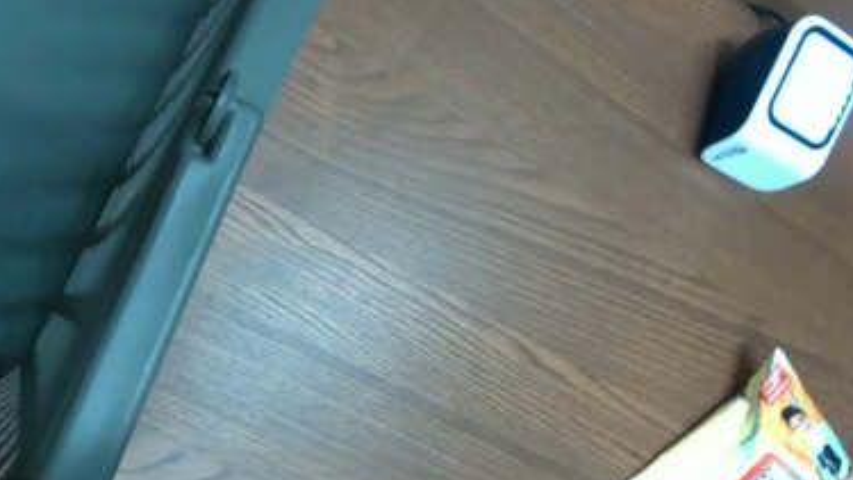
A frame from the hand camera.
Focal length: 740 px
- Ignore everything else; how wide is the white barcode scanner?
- approx. 109 mm
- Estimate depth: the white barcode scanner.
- approx. 575 mm
